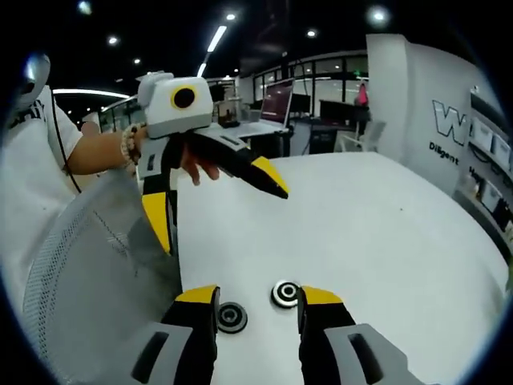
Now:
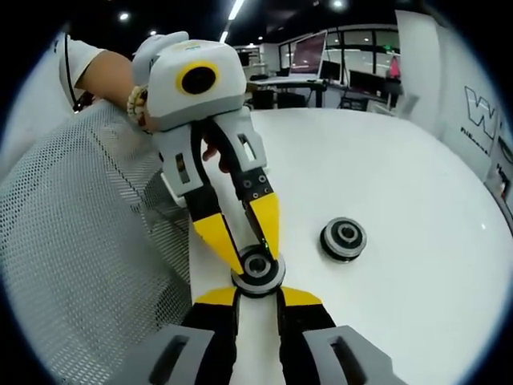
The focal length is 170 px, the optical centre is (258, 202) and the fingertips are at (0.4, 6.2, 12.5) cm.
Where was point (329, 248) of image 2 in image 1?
[276, 301]
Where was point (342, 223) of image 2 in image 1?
[285, 284]
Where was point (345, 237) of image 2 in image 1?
[287, 294]
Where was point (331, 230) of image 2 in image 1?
[277, 290]
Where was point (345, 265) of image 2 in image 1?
[290, 310]
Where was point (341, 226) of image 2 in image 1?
[284, 287]
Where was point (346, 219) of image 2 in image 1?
[289, 281]
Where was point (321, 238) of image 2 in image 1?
[271, 294]
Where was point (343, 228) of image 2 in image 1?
[285, 288]
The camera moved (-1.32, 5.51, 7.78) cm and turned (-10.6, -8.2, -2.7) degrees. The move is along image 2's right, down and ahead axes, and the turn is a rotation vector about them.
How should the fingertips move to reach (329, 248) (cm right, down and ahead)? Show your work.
Same point in image 1: (276, 301)
Lens distortion: too large to triangulate
Estimated depth ≈ 13.6 cm
Right of the camera ≈ 6.2 cm
Down from the camera ≈ 4.0 cm
From the fingertips = (right, down, depth) − fingertips = (6.2, 4.0, 13.6) − (0.4, 6.2, 12.5) = (5.8, -2.2, 1.1) cm
Is that point where the fingertips would close? no
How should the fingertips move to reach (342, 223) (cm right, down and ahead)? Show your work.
Same point in image 1: (285, 284)
Lens distortion: too large to triangulate
Estimated depth ≈ 14.4 cm
Right of the camera ≈ 7.8 cm
Down from the camera ≈ 1.9 cm
From the fingertips = (right, down, depth) − fingertips = (7.8, 1.9, 14.4) − (0.4, 6.2, 12.5) = (7.4, -4.3, 1.9) cm
Is that point where the fingertips would close? no
